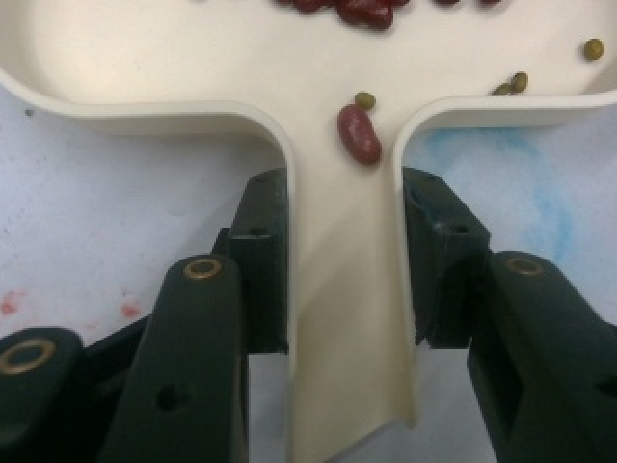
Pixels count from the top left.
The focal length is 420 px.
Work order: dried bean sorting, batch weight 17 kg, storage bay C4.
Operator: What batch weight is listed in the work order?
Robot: The listed batch weight is 17 kg.
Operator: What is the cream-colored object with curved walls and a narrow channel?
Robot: It is a scoop or tray with a narrow spout for pouring.
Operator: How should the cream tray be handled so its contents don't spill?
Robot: Grip it firmly and keep it level, since tipping the open end of the channel down would let the beans roll out.
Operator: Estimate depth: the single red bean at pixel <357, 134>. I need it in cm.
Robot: Approx. 9.9 cm
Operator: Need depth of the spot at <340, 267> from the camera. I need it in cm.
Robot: Approx. 10.0 cm
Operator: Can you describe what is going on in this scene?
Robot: A dark gripper is positioned around the narrow channel of a cream-colored tray holding red and small green beans. Most of the beans are in the wider part of the tray, while a few are at the start of the channel. The surface underneath is pale with some blue and red stains.
